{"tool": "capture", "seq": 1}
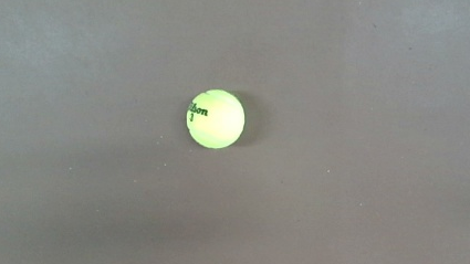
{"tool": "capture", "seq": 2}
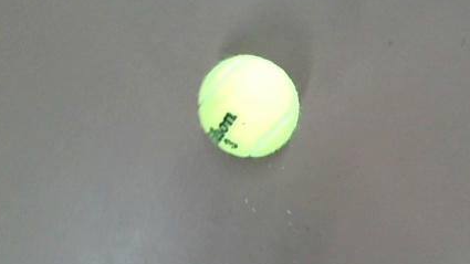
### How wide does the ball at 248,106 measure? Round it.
7 cm

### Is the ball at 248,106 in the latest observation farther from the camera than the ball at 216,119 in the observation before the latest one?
no

